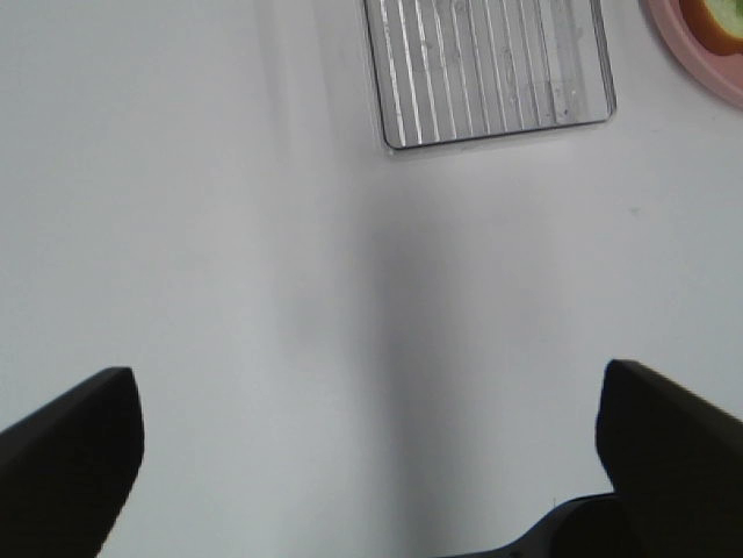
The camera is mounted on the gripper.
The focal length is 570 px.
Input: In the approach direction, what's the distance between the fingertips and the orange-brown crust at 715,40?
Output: 27.5 cm
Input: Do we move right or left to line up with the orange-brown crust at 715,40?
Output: right
